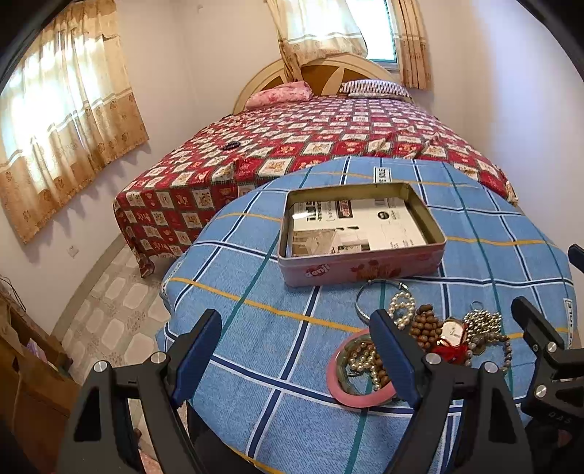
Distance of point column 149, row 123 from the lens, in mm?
1618 mm
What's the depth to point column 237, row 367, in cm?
18.9 cm
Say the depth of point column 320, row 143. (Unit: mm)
622 mm
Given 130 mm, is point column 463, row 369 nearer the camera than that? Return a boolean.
true
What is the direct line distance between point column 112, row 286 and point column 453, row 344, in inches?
72.6 in
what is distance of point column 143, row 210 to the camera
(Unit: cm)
82.0 cm
